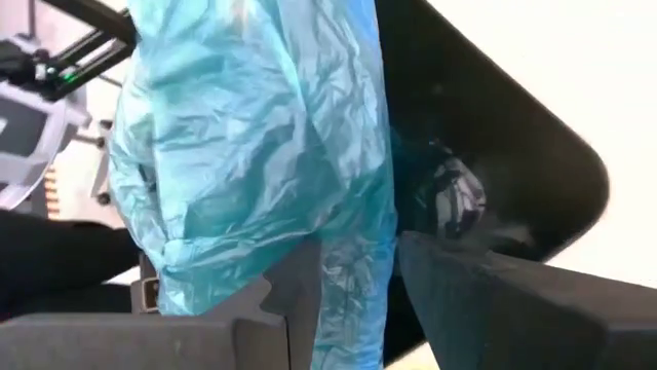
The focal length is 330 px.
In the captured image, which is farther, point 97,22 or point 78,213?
point 78,213

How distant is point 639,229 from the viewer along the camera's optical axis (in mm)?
292

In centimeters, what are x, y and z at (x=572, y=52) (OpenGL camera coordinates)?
(24.0, 13.4, -32.4)

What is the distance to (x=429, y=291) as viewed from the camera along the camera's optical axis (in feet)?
0.26

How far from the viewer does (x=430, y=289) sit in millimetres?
79

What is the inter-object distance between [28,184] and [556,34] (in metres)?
1.53

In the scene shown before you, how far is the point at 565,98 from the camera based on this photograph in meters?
0.32

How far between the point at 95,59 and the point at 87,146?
148.8 cm

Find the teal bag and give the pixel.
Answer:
(353, 252)

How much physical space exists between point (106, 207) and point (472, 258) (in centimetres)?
207.8

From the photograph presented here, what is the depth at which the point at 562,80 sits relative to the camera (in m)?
0.33

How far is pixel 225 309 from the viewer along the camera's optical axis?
0.06m

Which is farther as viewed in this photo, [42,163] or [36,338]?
[42,163]

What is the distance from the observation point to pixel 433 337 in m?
0.08

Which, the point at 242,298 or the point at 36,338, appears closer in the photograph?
the point at 36,338

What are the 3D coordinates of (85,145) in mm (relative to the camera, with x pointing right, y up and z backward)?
(-1351, 237, -1817)

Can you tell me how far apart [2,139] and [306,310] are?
4.581 feet

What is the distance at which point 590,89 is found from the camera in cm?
31.5
